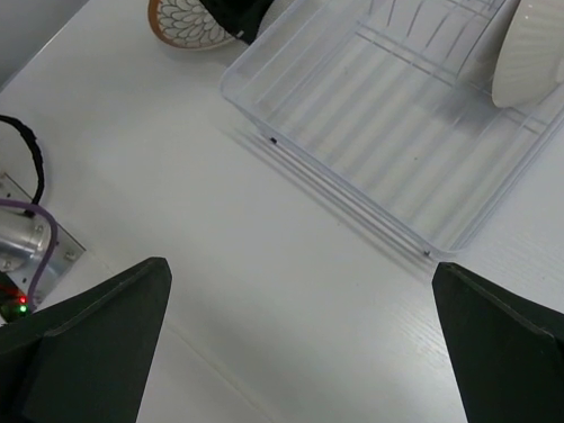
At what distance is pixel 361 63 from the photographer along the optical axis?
1.876 feet

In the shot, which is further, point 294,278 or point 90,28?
point 90,28

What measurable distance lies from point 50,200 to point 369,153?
1.423 feet

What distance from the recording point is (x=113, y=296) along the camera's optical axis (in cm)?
11.0

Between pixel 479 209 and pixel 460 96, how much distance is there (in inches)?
5.77

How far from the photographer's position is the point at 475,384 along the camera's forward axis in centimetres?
11.1

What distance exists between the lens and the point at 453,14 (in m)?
0.56

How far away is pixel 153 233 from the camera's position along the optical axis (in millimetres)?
559

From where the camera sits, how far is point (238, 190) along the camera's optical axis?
1.811 feet

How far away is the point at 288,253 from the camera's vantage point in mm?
507

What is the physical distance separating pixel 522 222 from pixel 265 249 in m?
0.28

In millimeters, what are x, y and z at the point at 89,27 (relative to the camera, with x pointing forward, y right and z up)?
(720, -308, 295)

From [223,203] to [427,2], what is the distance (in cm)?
38.0

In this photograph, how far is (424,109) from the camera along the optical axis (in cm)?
52.7

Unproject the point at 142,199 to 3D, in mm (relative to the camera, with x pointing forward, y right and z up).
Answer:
(581, -179, 15)

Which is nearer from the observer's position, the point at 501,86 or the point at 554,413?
the point at 554,413

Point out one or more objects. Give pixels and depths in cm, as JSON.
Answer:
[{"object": "white ribbed plate", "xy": [563, 10], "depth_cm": 34.1}]

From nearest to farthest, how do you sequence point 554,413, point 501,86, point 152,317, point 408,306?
point 554,413 → point 152,317 → point 501,86 → point 408,306
